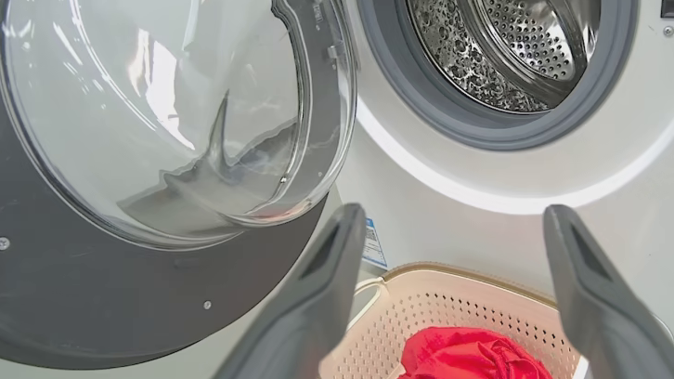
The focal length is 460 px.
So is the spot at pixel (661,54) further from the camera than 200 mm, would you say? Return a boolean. true
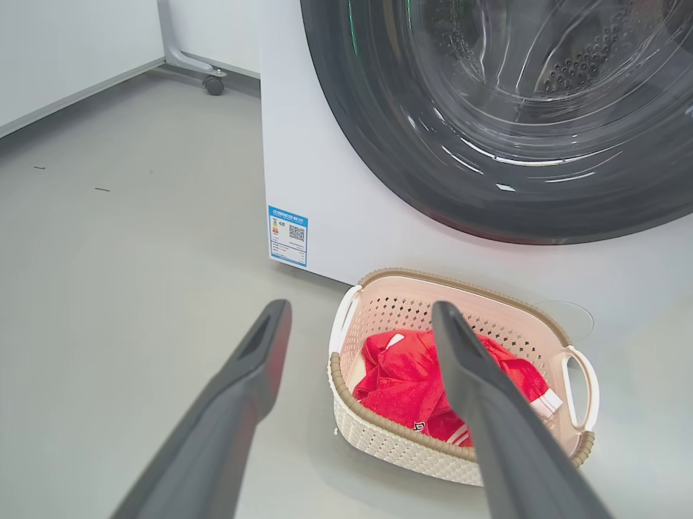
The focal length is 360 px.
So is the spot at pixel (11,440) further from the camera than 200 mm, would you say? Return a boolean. true
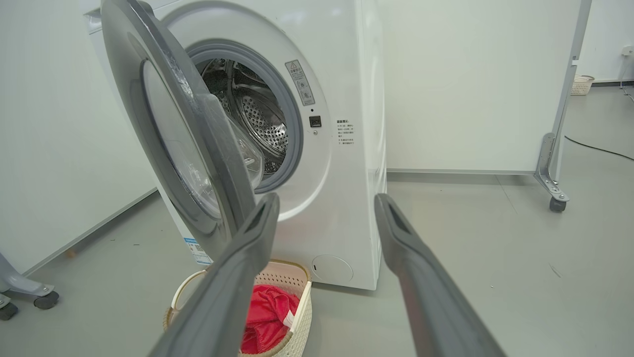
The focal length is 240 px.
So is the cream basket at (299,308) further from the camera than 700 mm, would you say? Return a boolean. false
